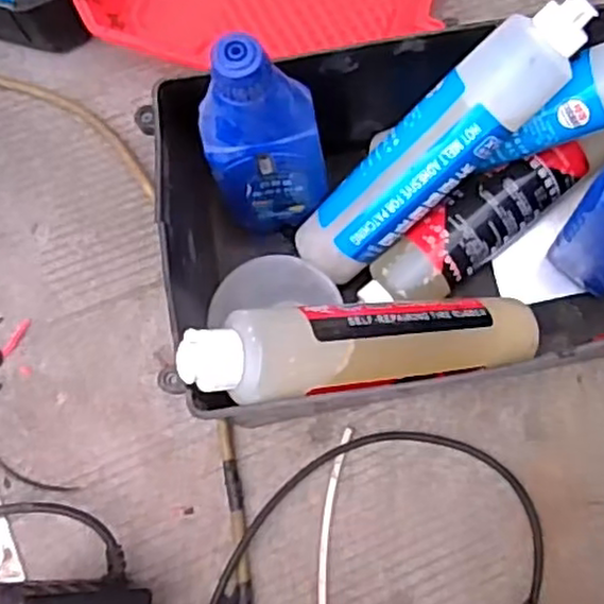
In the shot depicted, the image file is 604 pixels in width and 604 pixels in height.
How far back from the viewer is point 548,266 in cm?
50.7

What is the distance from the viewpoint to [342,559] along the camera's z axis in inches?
18.85

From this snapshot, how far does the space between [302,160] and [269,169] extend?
20 millimetres

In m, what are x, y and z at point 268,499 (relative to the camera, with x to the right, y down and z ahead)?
(-0.019, 0.126, 0.491)

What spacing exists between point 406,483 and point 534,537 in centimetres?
8.9

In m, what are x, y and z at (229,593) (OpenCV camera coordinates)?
(-0.041, 0.179, 0.475)

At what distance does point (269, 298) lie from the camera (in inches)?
18.15

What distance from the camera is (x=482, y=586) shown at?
1.544ft

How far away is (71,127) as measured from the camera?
56.9 centimetres

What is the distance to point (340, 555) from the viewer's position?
0.479 meters

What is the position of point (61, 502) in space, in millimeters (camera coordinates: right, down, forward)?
(-150, 126, 499)

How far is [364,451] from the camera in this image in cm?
49.4

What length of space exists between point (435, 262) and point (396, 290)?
1.23 inches

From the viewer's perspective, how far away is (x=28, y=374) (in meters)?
0.524

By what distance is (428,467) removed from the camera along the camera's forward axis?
49.1cm
